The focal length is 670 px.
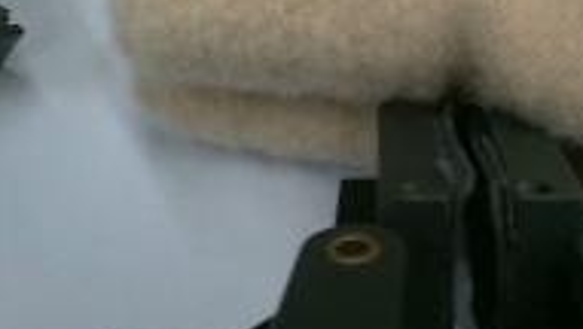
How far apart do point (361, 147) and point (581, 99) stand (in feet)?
0.117

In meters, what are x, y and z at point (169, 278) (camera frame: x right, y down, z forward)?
(-0.020, 0.019, 0.119)

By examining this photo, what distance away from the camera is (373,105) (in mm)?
94

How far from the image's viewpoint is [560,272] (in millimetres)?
68

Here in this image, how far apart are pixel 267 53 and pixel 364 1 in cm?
1.5

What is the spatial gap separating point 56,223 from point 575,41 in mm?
95

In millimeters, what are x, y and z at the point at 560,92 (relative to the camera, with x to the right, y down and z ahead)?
(31, -8, 74)

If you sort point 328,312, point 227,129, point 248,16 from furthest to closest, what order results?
point 227,129 > point 248,16 > point 328,312

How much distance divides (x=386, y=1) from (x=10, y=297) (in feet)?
0.272

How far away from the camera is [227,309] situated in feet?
0.376

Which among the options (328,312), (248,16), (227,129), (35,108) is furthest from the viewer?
(35,108)

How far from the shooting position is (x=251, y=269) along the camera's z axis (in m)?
0.117

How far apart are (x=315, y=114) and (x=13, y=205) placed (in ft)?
0.205

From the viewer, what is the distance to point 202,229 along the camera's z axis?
121mm

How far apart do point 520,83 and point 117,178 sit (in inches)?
3.14

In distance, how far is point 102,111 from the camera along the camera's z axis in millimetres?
136

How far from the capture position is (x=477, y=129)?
3.31 inches

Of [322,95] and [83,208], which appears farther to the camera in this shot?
[83,208]

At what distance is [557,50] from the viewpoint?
0.073 m

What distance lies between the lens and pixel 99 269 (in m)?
0.122

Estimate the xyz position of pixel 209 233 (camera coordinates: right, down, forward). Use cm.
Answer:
(-1.4, 1.2, 12.1)

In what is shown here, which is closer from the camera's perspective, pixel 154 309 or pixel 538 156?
pixel 538 156

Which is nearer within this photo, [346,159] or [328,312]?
[328,312]
